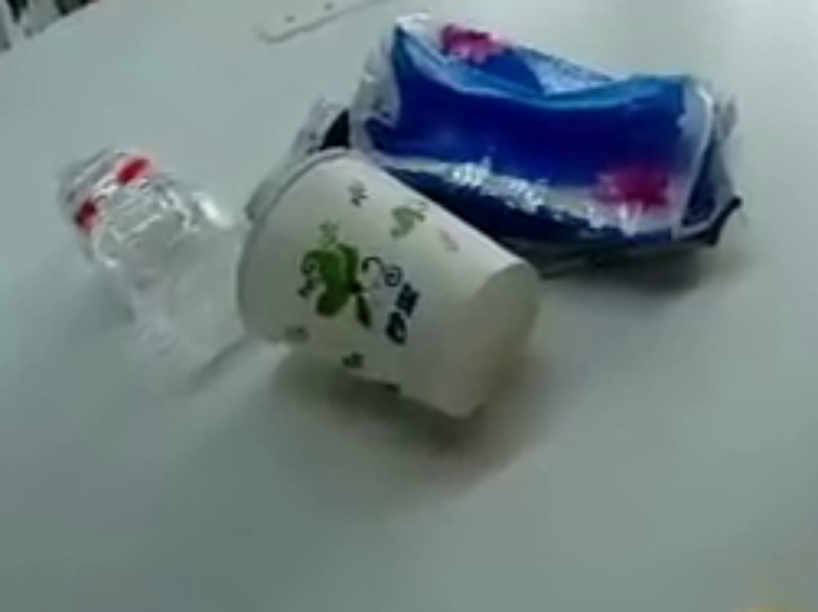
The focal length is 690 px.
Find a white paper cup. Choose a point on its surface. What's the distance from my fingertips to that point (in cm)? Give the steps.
Where the fingertips would meet: at (470, 587), depth ≈ 12.4 cm
White paper cup: at (366, 275), depth ≈ 20.0 cm
Forward = object depth - fingertip depth = 20.0 - 12.4 = 7.6 cm
Right of the fingertips ≈ -3.2 cm
Down from the fingertips ≈ -6.5 cm
Total distance = √(forward² + right² + down²) = √(7.6² + (-3.2)² + (-6.5)²) = 10.5 cm
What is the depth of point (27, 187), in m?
0.417
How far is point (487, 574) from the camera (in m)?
0.185
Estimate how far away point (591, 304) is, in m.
0.251
